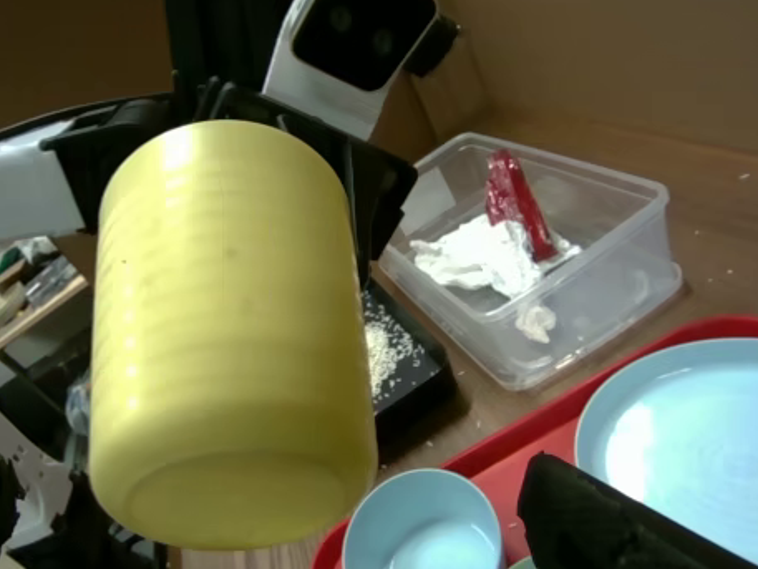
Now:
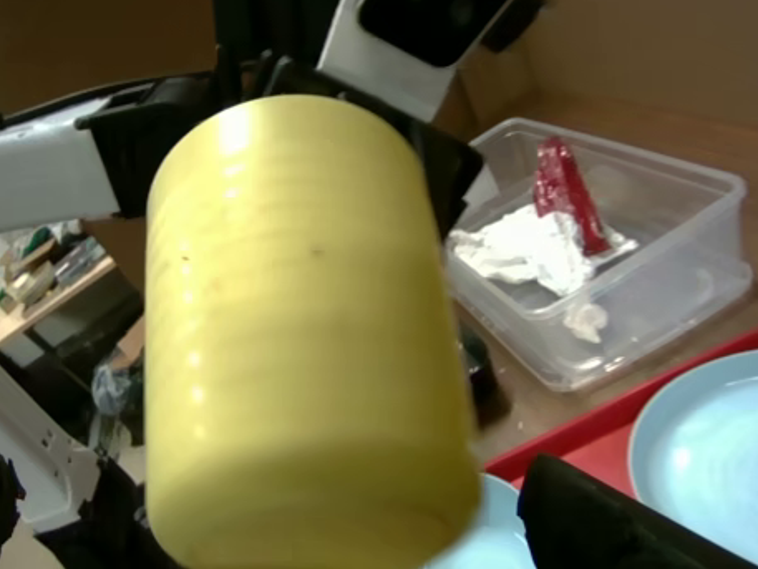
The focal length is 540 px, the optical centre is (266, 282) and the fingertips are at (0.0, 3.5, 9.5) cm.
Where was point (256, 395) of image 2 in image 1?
[177, 368]
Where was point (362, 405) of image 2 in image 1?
[264, 374]
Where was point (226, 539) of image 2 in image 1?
[153, 492]
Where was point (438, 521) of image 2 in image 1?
[335, 477]
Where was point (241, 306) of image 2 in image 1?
[167, 297]
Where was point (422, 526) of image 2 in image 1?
[321, 482]
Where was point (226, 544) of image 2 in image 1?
[154, 497]
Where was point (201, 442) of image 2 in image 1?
[132, 409]
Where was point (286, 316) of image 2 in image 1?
[202, 304]
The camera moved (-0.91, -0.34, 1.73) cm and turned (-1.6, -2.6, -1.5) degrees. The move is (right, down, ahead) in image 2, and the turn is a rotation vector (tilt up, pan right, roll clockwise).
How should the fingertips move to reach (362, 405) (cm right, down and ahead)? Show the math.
Match in image 1: (264, 374)
Lens distortion: small
Corrected for the turn = (264, 374) rotated by (1.6, 2.6, 1.5) degrees = (286, 359)
Shift in x = 286 - 362 = -76 px
Pixels from centre = 286 - 266 = 20 px
Depth = (focal length × move right - pixels from centre × move ahead) / shift = (540 × (-0.91) - 20 × 1.73) / (-76) = (-491.4 - 34.6) / (-76) = -526 / (-76) = 6.9 cm
Right of the camera = (x - centre x) × depth / focal length = (362 - 266) × 6.9 / 540 = 1.2 cm
Down from the camera = (y - centre y) × depth / focal length = (405 - 282) × 6.9 / 540 = 1.6 cm
From the fingertips = (right, down, depth) - fingertips = (1.2, 1.6, 6.9) - (0.0, 3.5, 9.5) = (1.2, -1.9, -2.6) cm
Between the fingers? no
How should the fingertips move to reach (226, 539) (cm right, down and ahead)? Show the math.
Match in image 1: (153, 492)
Lens distortion: small
Corrected for the turn = (153, 492) rotated by (1.6, 2.6, 1.5) degrees = (174, 470)
Shift in y = 470 - 539 = -69 px
Pixels from centre = 470 - 282 = 188 px
Depth = (focal length × move down - pixels from centre × move ahead) / shift = (540 × (-0.34) - 188 × 1.73) / (-69) = (-183.6 - 325.24) / (-69) = -508.84 / (-69) = 7.4 cm
Right of the camera = (x - centre x) × depth / focal length = (226 - 266) × 7.4 / 540 = -0.5 cm
Down from the camera = (y - centre y) × depth / focal length = (539 - 282) × 7.4 / 540 = 3.5 cm
From the fingertips = (right, down, depth) - fingertips = (-0.5, 3.5, 7.4) - (0.0, 3.5, 9.5) = (-0.5, 0.0, -2.1) cm
Between the fingers? yes
